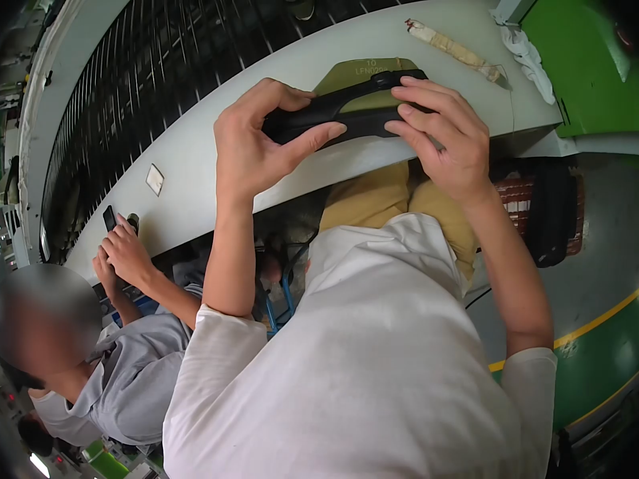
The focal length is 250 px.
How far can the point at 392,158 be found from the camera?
311 millimetres

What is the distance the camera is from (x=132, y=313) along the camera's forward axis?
1.816ft

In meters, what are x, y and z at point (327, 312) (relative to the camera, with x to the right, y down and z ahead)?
(0.009, 0.087, 0.283)

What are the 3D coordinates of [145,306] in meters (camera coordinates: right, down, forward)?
(-0.891, 0.341, 0.991)

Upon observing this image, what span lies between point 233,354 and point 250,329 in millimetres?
72

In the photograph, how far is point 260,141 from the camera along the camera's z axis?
0.21 metres

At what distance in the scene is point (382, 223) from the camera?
0.45 meters

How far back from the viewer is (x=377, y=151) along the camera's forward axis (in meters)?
0.31

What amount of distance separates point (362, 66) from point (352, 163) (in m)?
0.14

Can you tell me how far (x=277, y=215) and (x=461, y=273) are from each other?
2.671 ft

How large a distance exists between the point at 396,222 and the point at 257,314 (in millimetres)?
479

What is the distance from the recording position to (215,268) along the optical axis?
308 millimetres

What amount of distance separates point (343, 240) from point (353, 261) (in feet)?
0.20

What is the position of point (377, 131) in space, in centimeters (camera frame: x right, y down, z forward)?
(6.8, -12.6, 26.2)

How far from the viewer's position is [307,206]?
3.744 feet

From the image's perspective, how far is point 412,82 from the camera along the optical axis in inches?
8.28

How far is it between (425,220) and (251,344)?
1.223ft

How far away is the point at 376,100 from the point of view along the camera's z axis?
0.22 metres
